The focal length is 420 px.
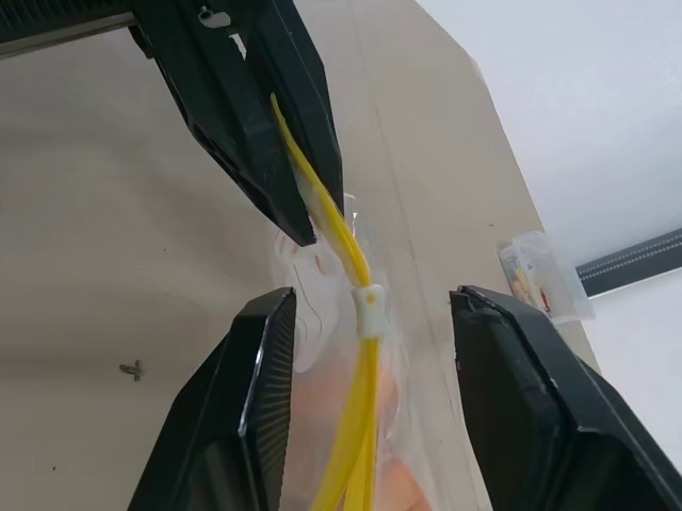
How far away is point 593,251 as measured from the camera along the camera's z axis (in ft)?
2.572

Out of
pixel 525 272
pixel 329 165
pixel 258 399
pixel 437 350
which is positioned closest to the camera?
pixel 258 399

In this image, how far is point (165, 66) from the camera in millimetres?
102

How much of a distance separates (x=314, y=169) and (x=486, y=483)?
7.9 cm

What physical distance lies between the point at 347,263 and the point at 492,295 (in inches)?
1.44

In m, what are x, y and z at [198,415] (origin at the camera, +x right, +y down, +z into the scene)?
(-0.020, 0.023, 0.060)

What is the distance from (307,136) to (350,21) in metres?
0.405

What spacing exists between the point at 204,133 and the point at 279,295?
0.160 feet

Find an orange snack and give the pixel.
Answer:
[399,484]

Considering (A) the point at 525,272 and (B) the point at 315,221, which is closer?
(B) the point at 315,221

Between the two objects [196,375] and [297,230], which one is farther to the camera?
[297,230]

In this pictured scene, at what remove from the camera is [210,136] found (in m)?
0.105

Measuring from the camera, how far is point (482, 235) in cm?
47.0

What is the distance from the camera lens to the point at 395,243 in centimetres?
33.0

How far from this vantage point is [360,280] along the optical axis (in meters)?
0.101

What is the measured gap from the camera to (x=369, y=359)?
9.8cm

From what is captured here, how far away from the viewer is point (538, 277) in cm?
51.1

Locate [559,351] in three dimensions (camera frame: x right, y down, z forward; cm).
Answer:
(3.5, 1.5, 6.4)
